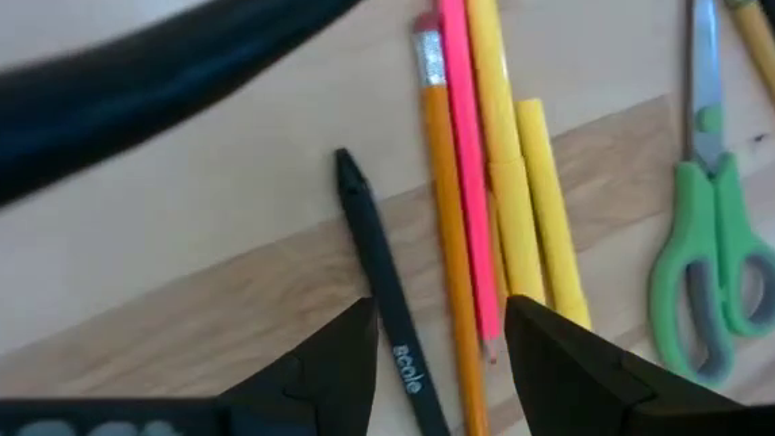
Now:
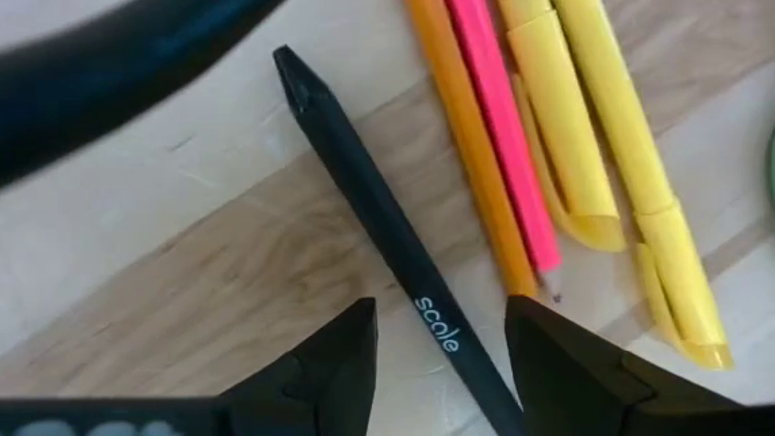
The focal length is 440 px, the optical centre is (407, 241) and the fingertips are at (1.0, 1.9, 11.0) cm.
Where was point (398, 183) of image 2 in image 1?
[393, 253]
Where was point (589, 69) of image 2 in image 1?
[539, 198]
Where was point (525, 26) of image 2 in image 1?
[503, 165]
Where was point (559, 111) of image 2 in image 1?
[515, 221]
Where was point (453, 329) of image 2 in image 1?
[419, 374]
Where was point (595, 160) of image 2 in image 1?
[534, 261]
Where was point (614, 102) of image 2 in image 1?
[552, 221]
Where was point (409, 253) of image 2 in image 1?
[395, 304]
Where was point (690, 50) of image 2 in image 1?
[604, 198]
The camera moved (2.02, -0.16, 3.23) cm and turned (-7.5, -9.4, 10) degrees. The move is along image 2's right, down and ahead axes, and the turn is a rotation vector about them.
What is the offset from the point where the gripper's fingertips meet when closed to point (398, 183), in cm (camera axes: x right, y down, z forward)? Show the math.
In image 1: (393, 253)
Lens distortion: small
Without the rotation = (393, 253) rotated by (7.5, 9.4, -10) degrees = (463, 191)
Parallax in x = 463 - 398 = 65 px
Pixels from centre = 463 - 407 = 56 px
Depth = (focal length * move right - pixels from centre * move ahead) / parallax = (440 * 2.02 - 56 * 3.23) / 65 = (888.8 - 180.88) / 65 = 707.92 / 65 = 10.9 cm
Right of the camera = (x - centre x) * depth / focal length = (398 - 407) * 10.9 / 440 = -0.2 cm
Down from the camera = (y - centre y) * depth / focal length = (183 - 241) * 10.9 / 440 = -1.4 cm
From the fingertips = (right, down, depth) - fingertips = (-0.2, -1.4, 10.9) - (1.0, 1.9, 11.0) = (-1.2, -3.3, -0.1) cm
Would the fingertips close on that exact spot? no
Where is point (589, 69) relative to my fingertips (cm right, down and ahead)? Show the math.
In image 1: (539, 198)
Lens distortion: small
Without the rotation = (539, 198) rotated by (7.5, 9.4, -10) degrees = (611, 103)
Parallax in y = 103 - 69 = 34 px
Pixels from centre = 103 - 241 = -138 px
Depth = (focal length * move down - pixels from centre * move ahead) / parallax = (440 * (-0.16) - (-138) * 3.23) / 34 = (-70.4 - (-445.74)) / 34 = 375.34 / 34 = 11.0 cm
Right of the camera = (x - centre x) * depth / focal length = (589 - 407) * 11.0 / 440 = 4.5 cm
Down from the camera = (y - centre y) * depth / focal length = (69 - 241) * 11.0 / 440 = -4.3 cm
From the fingertips = (right, down, depth) - fingertips = (4.5, -4.3, 11.0) - (1.0, 1.9, 11.0) = (3.5, -6.2, 0.0) cm
Would the fingertips close on that exact spot? no
